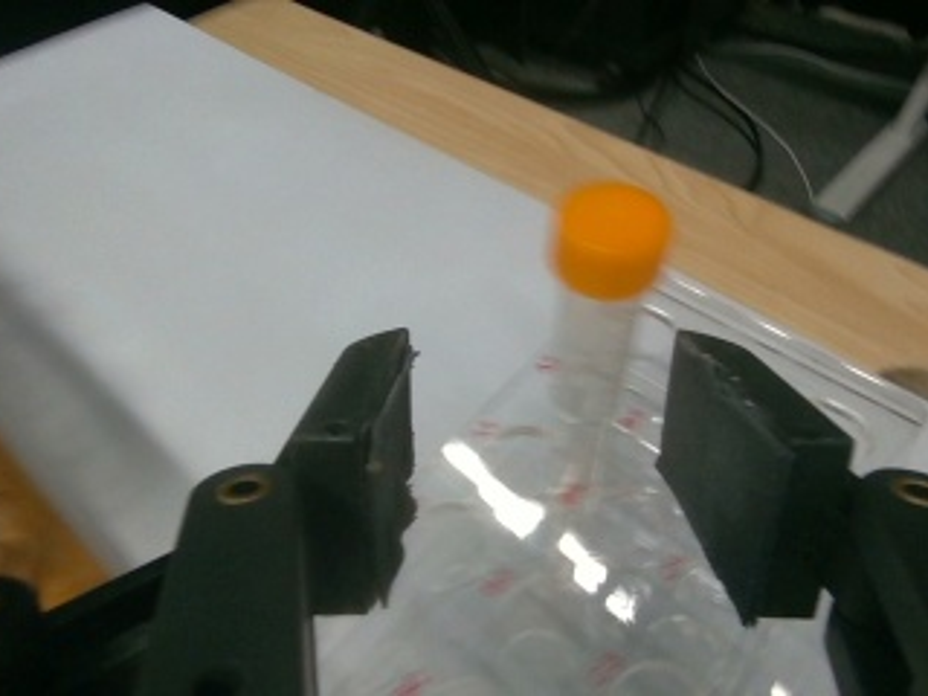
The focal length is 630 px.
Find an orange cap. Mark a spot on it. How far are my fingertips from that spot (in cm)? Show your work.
Where the fingertips would meet: at (527, 384), depth ≈ 11.2 cm
Orange cap: at (613, 224), depth ≈ 10.7 cm
Ahead = object depth − fingertip depth = 10.7 − 11.2 = -0.5 cm
Right of the fingertips ≈ 1.4 cm
Down from the fingertips ≈ -2.7 cm
Distance = √(ahead² + right² + down²) = √((-0.5)² + 1.4² + (-2.7)²) = 3.1 cm
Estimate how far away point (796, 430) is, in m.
0.070
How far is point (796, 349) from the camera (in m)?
0.243
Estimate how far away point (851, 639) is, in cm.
6.5
